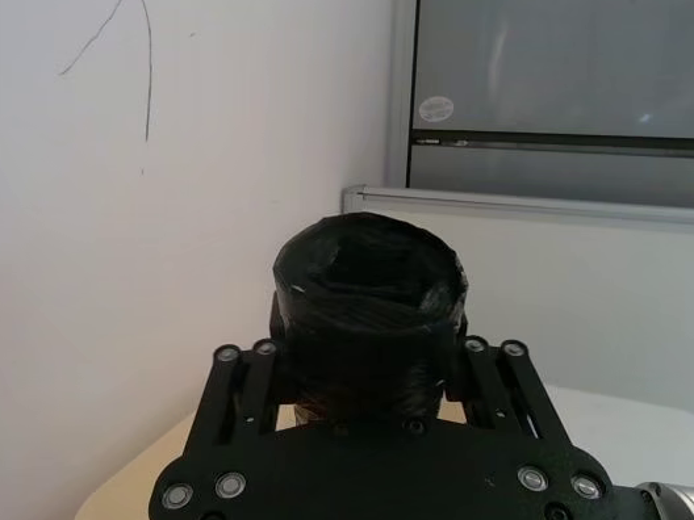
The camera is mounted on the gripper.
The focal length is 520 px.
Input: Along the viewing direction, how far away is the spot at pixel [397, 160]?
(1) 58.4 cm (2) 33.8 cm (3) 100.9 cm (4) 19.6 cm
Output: (3)
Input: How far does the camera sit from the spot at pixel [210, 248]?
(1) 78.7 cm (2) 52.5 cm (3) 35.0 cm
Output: (2)
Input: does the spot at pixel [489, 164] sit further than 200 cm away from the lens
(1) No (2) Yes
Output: (1)
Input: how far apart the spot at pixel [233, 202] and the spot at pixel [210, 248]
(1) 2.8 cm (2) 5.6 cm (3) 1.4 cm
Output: (2)
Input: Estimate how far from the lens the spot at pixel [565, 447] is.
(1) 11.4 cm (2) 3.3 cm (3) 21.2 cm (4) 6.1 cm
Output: (1)
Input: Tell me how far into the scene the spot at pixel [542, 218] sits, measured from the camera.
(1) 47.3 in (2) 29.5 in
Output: (2)
